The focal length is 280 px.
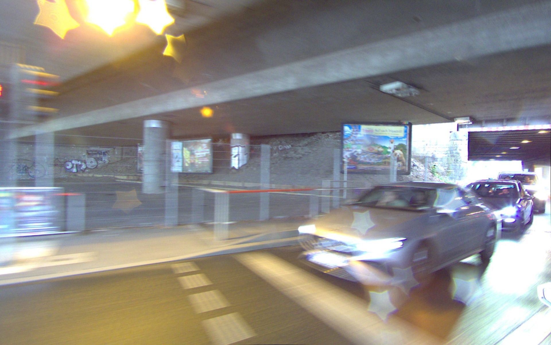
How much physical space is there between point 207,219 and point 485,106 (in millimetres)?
12892

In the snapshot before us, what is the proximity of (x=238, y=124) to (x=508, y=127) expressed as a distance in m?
18.4

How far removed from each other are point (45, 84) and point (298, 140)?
21.0m

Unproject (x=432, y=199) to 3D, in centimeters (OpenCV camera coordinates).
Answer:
(245, 38, 445)

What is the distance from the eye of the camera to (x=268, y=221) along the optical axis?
789 cm

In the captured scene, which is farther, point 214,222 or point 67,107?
point 67,107

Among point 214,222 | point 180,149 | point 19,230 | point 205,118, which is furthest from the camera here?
point 180,149

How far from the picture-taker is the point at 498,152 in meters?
38.7

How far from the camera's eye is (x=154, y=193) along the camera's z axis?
16764mm

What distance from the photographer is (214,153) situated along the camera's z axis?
2782 cm

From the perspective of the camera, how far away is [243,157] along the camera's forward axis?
23144 millimetres

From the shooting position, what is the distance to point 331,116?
15.4 m

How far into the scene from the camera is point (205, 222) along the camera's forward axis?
7.53 m

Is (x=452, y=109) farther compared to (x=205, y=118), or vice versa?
(x=205, y=118)

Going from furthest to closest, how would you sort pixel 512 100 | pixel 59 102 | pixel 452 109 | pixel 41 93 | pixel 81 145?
pixel 81 145 > pixel 59 102 > pixel 452 109 > pixel 512 100 > pixel 41 93

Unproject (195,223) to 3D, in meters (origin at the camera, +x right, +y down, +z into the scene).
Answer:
(-2.10, 1.21, 7.22)

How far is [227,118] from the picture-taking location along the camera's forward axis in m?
16.1

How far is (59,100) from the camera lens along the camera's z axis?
17.8 metres

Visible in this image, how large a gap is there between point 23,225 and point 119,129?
18564 mm

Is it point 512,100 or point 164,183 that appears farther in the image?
point 164,183

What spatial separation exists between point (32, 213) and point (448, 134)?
23.1 meters

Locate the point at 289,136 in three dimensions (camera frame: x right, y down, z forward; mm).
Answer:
(1166, -3412, 26402)

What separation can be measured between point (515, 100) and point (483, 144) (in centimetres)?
2210
